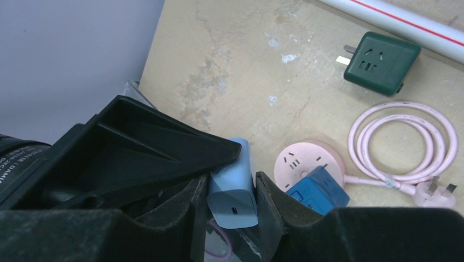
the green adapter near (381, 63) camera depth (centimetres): 25
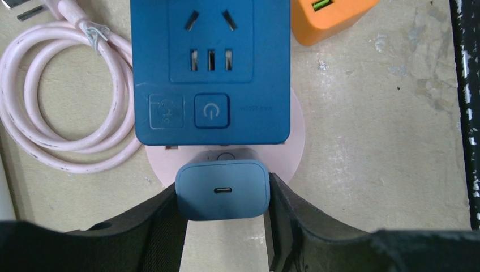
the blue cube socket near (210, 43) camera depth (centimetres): 9
